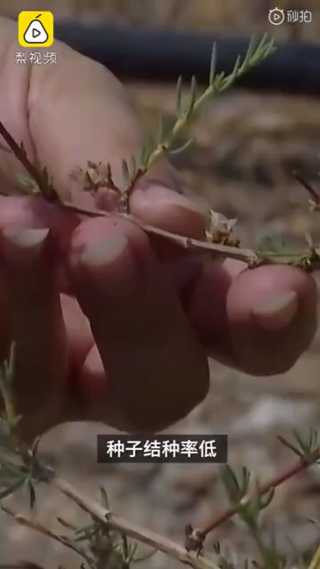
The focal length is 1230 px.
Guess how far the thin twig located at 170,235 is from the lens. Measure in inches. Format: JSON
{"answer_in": 10.1}

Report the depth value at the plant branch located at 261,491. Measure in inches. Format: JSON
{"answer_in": 9.6}

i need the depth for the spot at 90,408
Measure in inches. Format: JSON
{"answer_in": 13.8}

